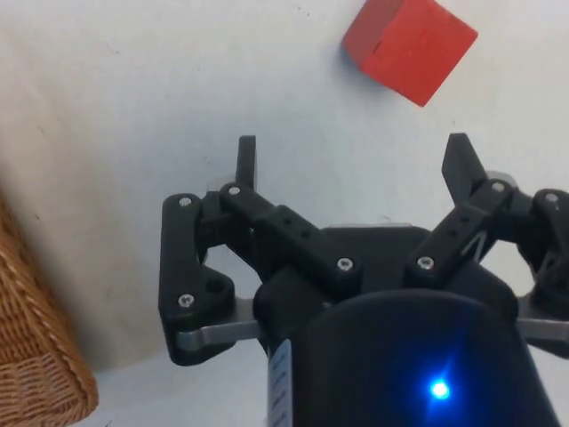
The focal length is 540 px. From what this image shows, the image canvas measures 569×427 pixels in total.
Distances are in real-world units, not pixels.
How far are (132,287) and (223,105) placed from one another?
170 mm

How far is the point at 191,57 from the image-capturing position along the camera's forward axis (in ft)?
1.090

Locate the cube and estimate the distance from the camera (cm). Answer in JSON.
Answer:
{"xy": [409, 46], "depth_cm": 28.9}

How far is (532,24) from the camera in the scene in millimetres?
350

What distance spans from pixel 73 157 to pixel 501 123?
298 millimetres

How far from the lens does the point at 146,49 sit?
1.070 ft

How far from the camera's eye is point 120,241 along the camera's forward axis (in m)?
0.404

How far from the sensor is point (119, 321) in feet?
1.476

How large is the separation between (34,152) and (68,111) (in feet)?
0.125

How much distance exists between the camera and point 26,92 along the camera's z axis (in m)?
0.331

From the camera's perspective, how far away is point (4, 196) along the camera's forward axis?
36.7 centimetres

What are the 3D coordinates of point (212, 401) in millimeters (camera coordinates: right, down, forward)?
(-72, 173, 527)

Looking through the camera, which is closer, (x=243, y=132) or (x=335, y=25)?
(x=335, y=25)

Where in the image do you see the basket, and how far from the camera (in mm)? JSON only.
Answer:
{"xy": [40, 357], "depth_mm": 441}

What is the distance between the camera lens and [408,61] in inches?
11.58

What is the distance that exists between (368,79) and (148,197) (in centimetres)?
17.2

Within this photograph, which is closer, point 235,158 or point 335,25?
point 335,25

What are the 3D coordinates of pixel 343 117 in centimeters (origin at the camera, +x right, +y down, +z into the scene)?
(3.9, -7.2, 37.0)
